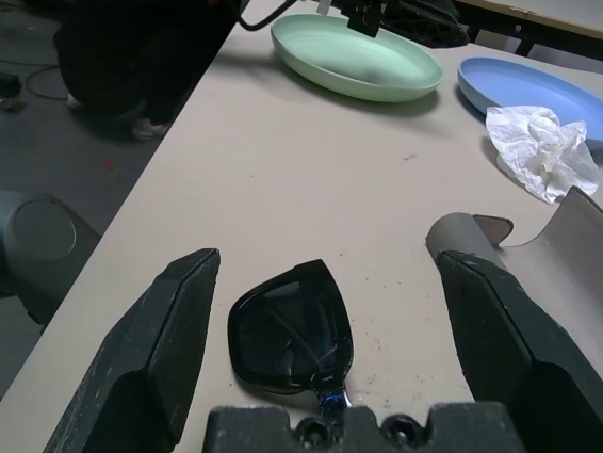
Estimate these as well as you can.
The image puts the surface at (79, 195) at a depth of 45 inches.
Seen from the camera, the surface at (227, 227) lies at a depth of 10 inches.
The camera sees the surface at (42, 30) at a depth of 71 inches.
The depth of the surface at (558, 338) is 3 inches.
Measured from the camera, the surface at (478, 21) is 42 inches away.
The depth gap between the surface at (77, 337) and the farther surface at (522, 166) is 7 inches.
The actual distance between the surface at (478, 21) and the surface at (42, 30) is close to 71 inches.
